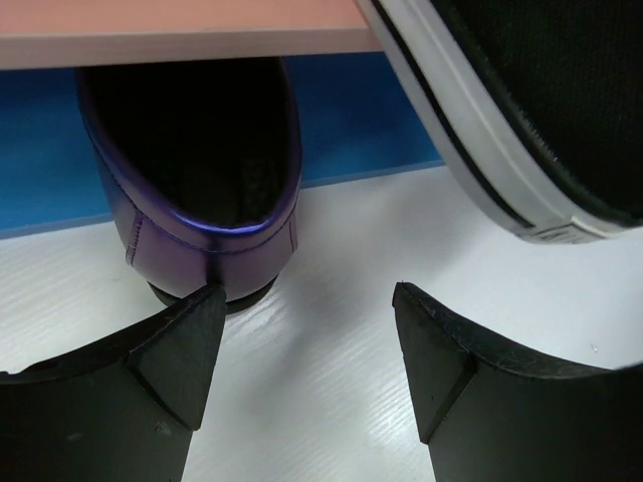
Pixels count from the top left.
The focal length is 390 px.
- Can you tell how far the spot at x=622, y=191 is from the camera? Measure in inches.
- 3.3 inches from the camera.
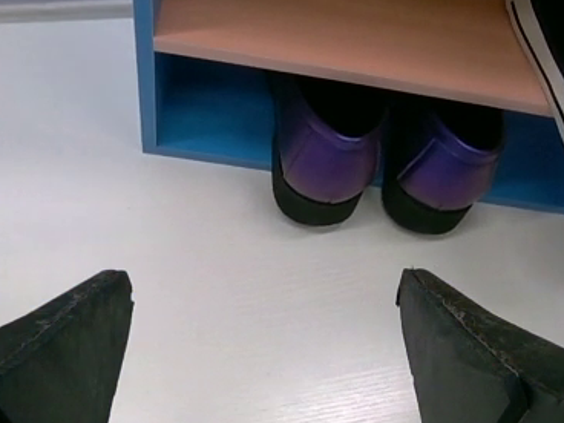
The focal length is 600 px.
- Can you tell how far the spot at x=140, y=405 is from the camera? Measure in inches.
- 16.4 inches from the camera.
